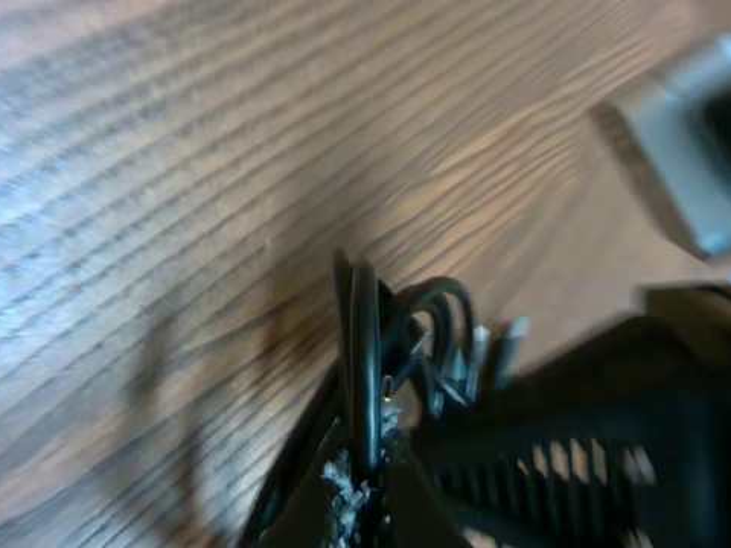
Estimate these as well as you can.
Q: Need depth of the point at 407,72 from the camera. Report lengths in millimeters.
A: ~225 millimeters.
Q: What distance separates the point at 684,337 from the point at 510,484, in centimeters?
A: ~5.5 centimeters.
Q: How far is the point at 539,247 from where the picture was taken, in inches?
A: ~12.0 inches.
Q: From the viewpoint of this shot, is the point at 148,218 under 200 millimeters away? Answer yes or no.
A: Yes.
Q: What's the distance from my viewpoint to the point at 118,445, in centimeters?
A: ~13.3 centimeters.
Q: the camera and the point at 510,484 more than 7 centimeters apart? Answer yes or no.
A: Yes.
